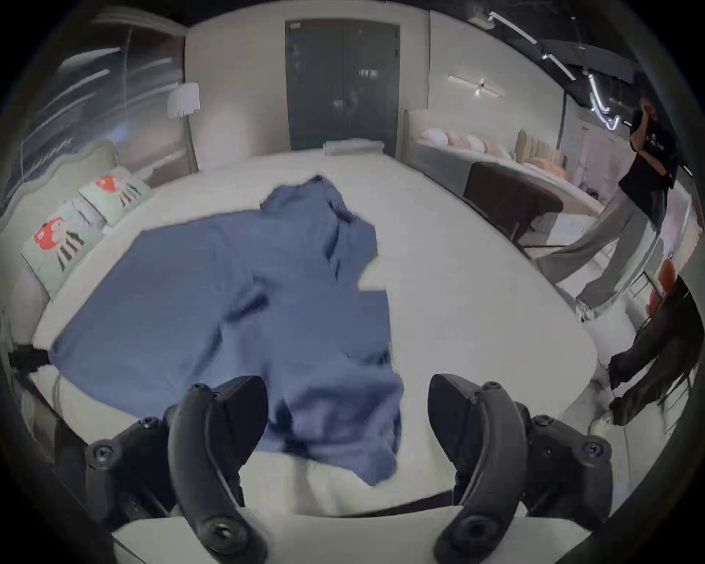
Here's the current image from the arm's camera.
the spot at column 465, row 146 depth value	7 feet
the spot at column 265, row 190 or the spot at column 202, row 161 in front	the spot at column 265, row 190
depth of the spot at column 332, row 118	7 feet
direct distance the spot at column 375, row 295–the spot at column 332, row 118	9 feet
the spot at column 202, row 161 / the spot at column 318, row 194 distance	10 feet
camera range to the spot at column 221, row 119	6 feet
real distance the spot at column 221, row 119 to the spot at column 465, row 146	10 feet
